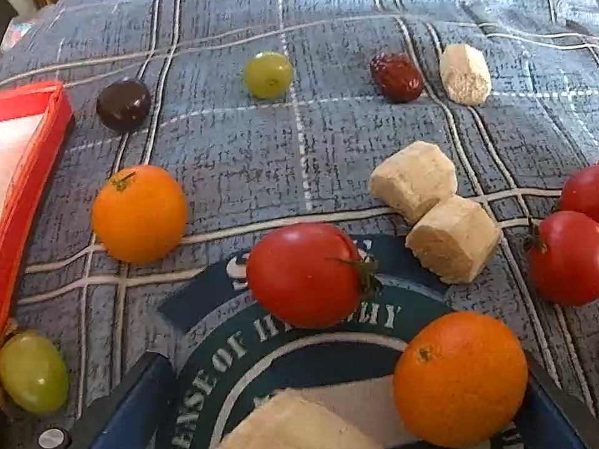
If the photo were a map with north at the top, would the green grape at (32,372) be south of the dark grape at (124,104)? yes
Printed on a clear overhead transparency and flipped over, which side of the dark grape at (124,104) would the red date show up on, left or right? left
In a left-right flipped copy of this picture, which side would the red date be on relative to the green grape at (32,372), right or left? left
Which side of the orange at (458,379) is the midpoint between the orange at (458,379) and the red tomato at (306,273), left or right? left
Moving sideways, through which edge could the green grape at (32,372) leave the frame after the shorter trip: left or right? left
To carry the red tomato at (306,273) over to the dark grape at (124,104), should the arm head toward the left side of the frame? yes
